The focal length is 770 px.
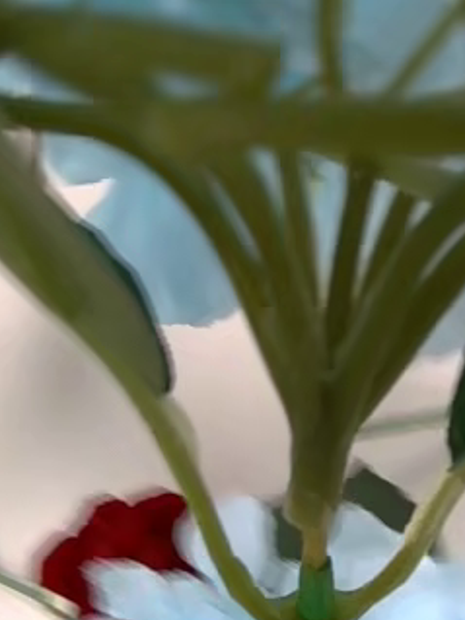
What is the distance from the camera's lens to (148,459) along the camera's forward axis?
0.46 m

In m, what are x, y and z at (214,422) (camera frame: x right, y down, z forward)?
(-0.009, 0.064, 0.428)

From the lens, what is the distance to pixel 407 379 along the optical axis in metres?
0.34

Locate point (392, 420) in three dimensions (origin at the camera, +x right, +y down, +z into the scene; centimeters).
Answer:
(7.2, 5.0, 33.9)

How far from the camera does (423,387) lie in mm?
335

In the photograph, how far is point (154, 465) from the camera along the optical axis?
17.73 inches

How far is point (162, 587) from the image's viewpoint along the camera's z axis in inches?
10.12

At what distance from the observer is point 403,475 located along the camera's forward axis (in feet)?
1.06

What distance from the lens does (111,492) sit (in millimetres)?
469

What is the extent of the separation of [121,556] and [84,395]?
225mm

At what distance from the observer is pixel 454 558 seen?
0.29 m

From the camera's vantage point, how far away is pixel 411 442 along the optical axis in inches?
12.87

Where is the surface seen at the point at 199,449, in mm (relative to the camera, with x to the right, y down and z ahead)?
(-18, 79, 427)
